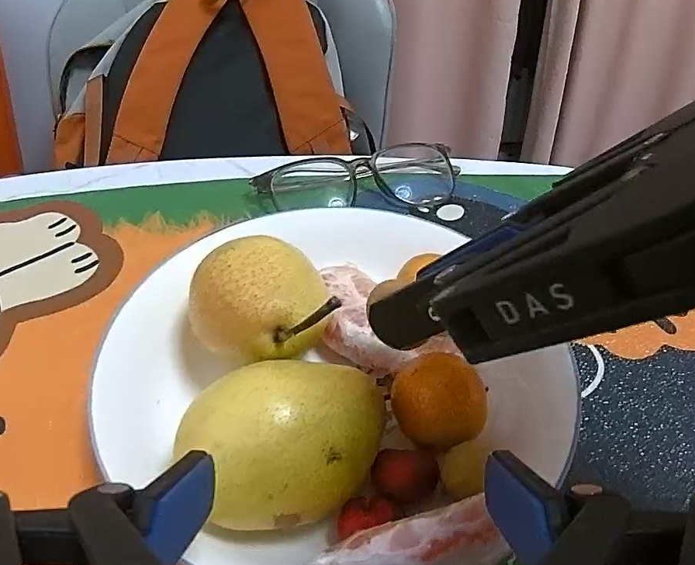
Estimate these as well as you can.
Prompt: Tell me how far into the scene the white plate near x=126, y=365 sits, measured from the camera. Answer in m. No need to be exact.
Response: ~0.24 meters.

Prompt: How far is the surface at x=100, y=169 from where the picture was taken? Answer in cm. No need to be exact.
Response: ~43 centimeters.

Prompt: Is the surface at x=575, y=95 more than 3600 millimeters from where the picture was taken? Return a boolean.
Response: False

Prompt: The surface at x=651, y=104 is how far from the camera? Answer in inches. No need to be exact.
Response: ~60 inches.

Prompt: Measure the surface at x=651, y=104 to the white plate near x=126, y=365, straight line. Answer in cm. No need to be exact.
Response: ~174 centimeters.

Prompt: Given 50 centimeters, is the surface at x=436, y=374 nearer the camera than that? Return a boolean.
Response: True

